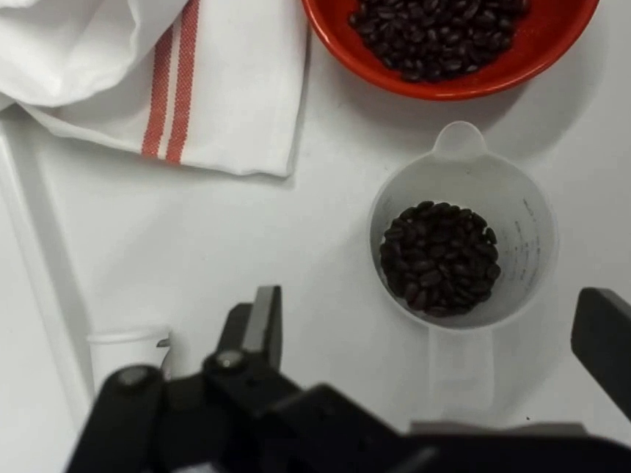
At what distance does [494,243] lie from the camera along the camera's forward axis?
0.995 feet

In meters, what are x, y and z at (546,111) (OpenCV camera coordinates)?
(0.142, -0.077, 0.331)

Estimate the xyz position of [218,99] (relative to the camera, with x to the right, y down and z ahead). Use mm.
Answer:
(-62, -87, 345)

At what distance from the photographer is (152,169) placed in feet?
1.173

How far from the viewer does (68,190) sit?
0.364 m

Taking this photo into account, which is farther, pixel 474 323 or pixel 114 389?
pixel 474 323

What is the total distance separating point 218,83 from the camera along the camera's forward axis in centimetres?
34.6

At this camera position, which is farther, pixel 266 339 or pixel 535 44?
pixel 535 44

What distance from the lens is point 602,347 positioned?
0.145 meters

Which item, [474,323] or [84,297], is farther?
[84,297]

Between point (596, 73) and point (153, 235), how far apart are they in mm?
295

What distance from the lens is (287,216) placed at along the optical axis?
341 mm

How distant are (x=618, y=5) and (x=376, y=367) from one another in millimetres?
271

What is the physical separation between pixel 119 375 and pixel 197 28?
0.287 meters

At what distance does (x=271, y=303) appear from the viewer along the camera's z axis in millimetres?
141

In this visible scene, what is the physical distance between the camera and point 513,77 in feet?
0.943

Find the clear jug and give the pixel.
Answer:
[523, 223]

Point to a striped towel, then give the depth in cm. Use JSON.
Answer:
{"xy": [235, 92], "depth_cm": 34.5}

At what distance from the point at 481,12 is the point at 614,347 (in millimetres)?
260

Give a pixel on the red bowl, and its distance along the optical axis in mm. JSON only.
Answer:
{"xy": [566, 33], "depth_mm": 287}
